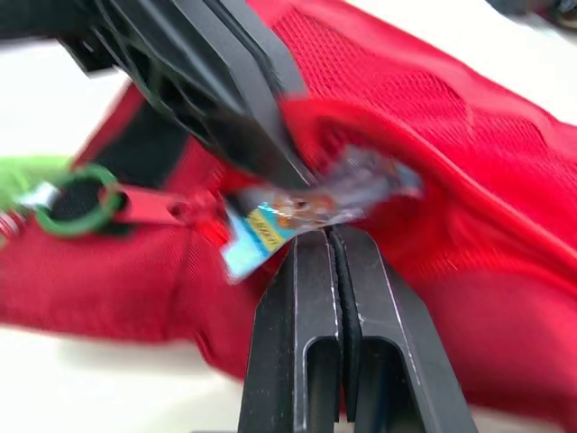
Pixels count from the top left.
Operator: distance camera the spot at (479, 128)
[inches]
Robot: 3.7 inches or so.
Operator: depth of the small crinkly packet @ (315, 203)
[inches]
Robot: Approximately 3.7 inches.
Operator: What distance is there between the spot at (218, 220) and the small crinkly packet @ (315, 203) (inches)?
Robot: approx 1.3 inches
